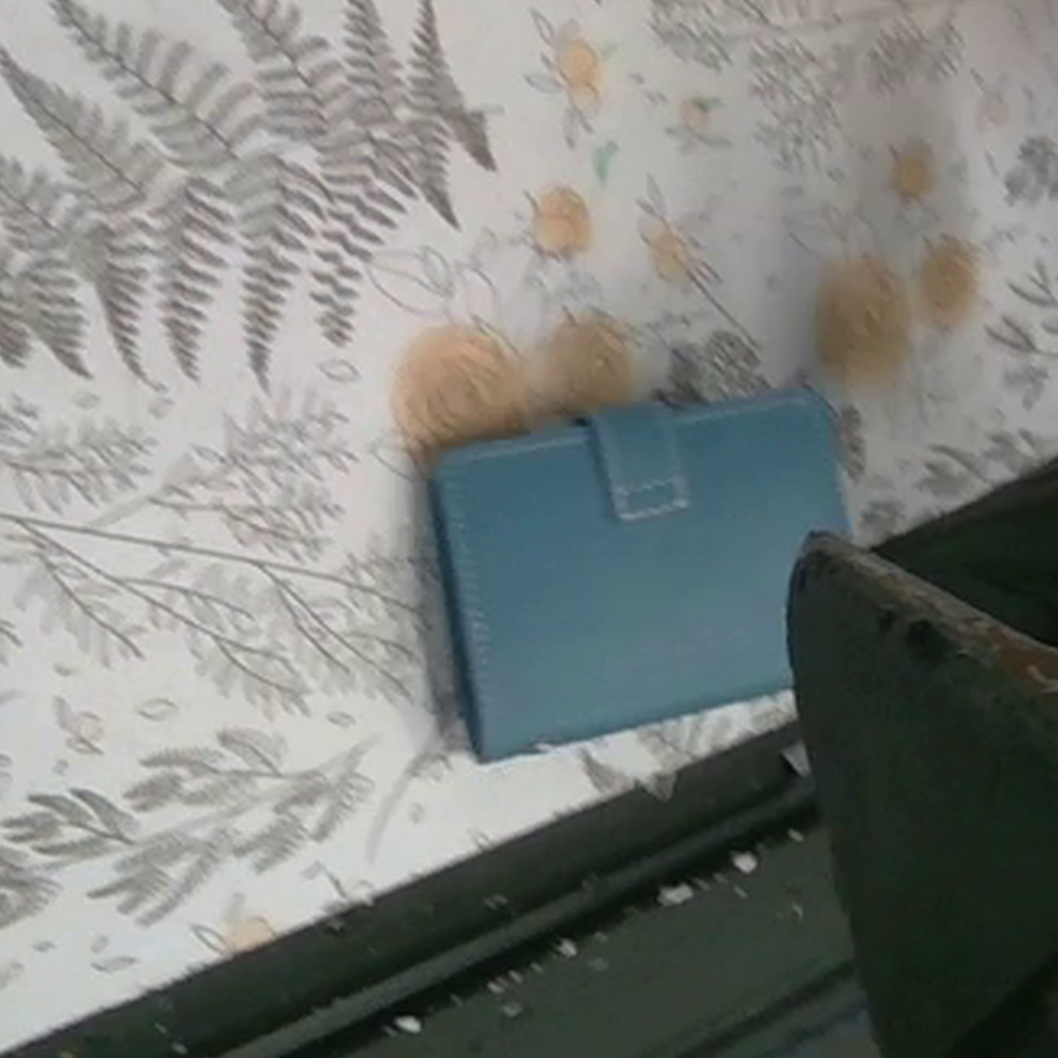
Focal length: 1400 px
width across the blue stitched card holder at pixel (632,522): 7.8cm
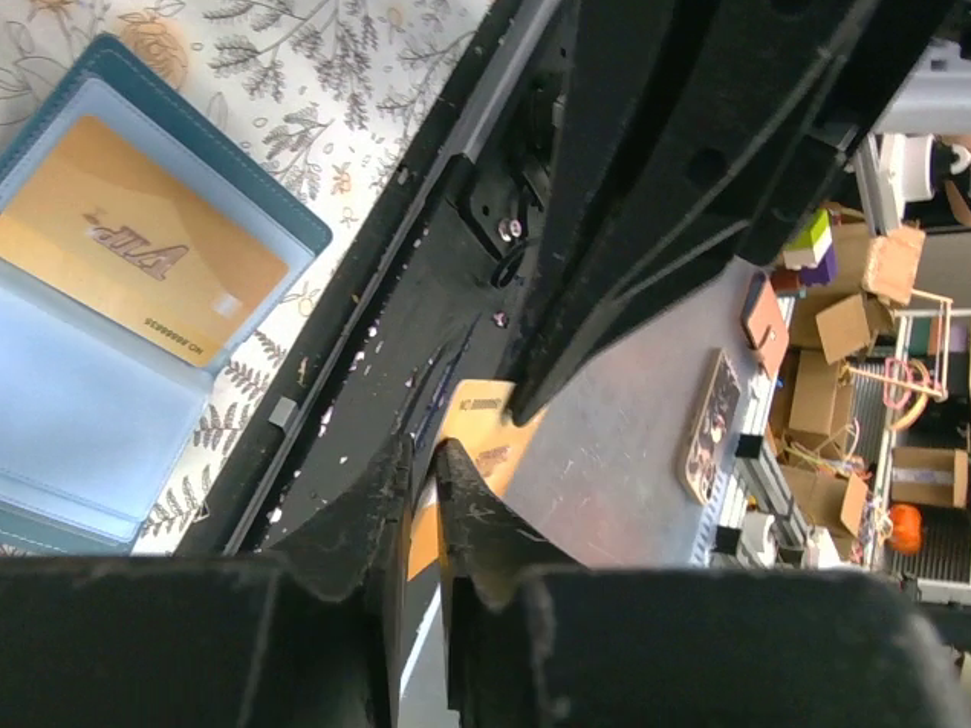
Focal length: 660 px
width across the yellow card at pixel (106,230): 5.4cm
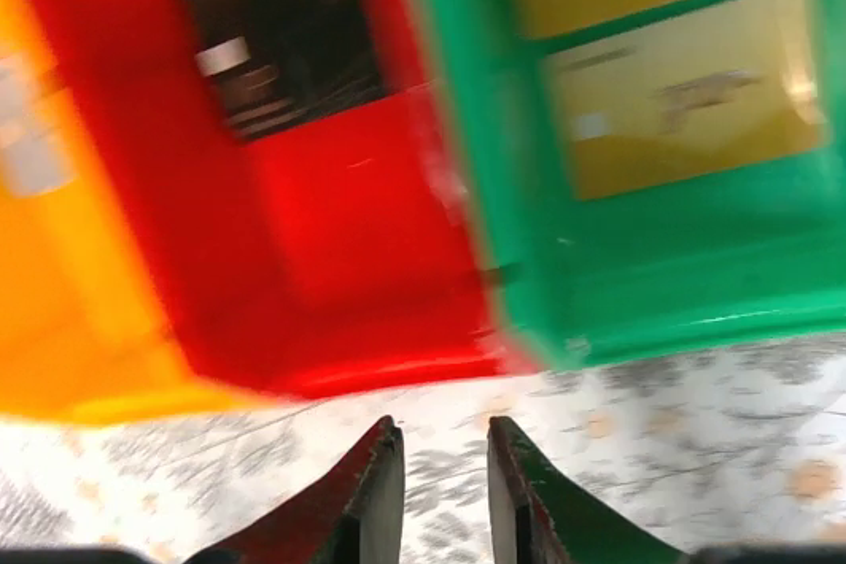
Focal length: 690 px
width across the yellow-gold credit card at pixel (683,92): 5.4cm
